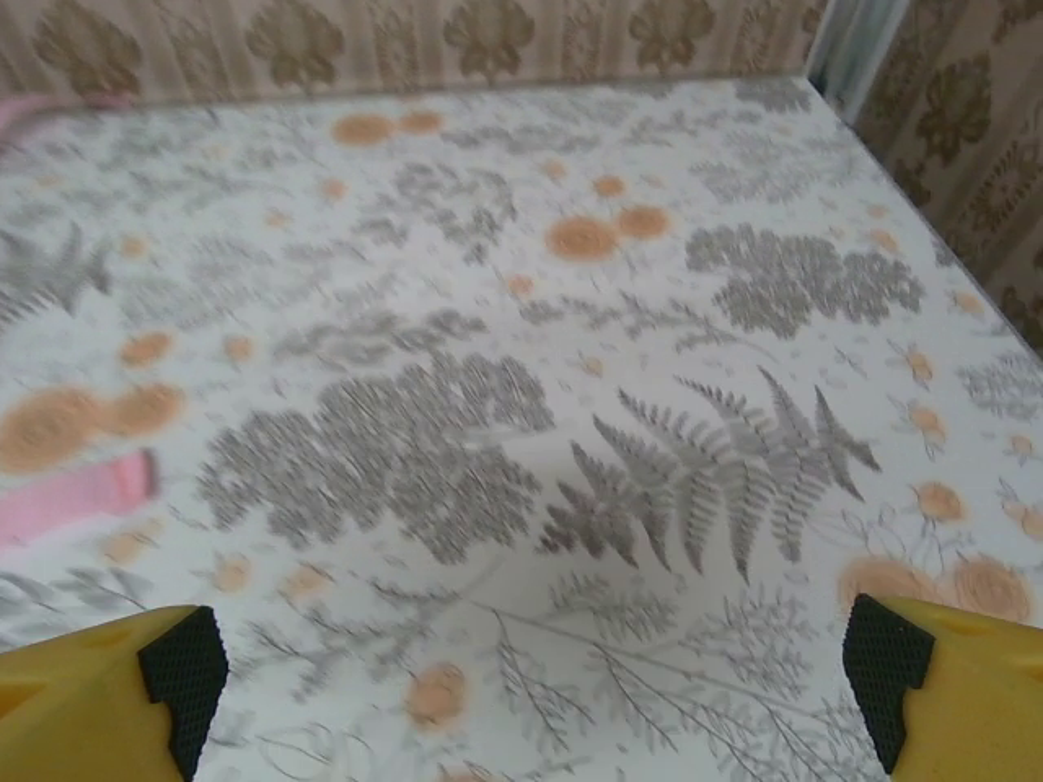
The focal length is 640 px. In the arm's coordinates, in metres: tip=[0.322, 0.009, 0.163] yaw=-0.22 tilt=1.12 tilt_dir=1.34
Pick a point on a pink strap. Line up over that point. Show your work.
Pink strap: at (74, 497)
Where the gripper would land: (530, 780)
Offset right in the image ≈ -0.188 m
Offset up in the image ≈ 0.102 m
Image right, in the arm's axes = (cos(yaw), sin(yaw)) = (cos(-0.22), sin(-0.22)) = (0.976, -0.218)
Image up, in the arm's axes = (-sin(yaw), cos(yaw)) = (0.218, 0.976)
Move = offset right × image right + offset up × image up = -0.188 × (0.976, -0.218) + 0.102 × (0.218, 0.976) = (-0.161, 0.141) m
Target = tip + move = (0.322, 0.009) + (-0.161, 0.141) = (0.161, 0.150) m
Length of the move = √((-0.161)² + 0.141²) = 0.214 m
Already lined up (within 0.02 m)? 0.214 ≥ 0.02, so no
